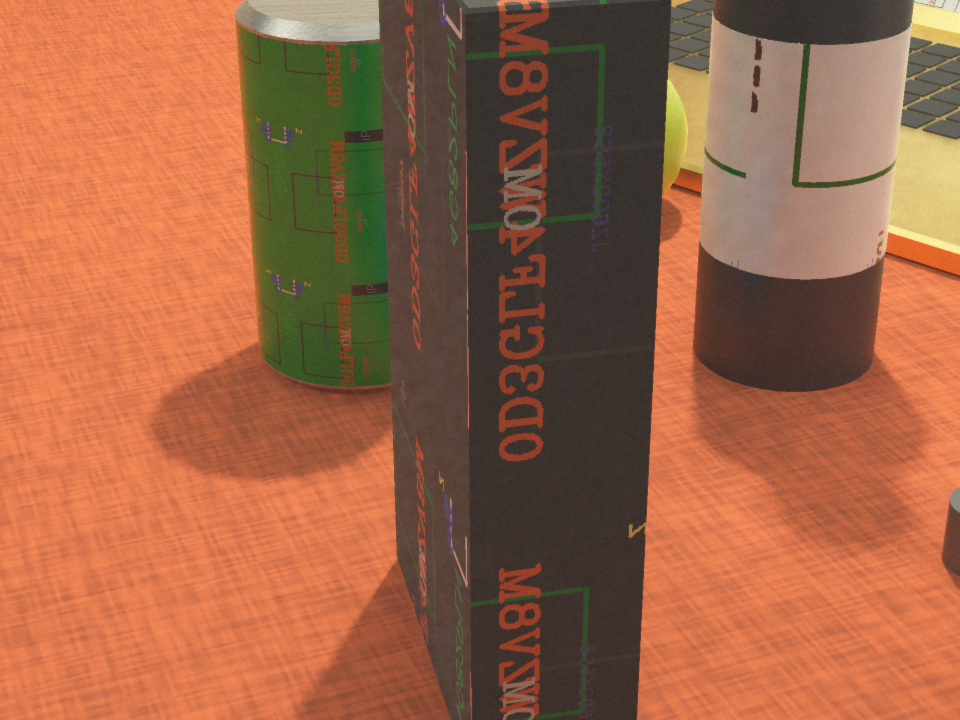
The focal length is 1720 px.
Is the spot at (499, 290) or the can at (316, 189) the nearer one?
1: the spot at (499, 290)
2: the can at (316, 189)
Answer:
1
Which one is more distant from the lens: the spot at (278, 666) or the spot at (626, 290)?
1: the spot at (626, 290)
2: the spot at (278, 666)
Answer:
2
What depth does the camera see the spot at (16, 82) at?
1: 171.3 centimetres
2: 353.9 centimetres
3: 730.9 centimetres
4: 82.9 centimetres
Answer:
4
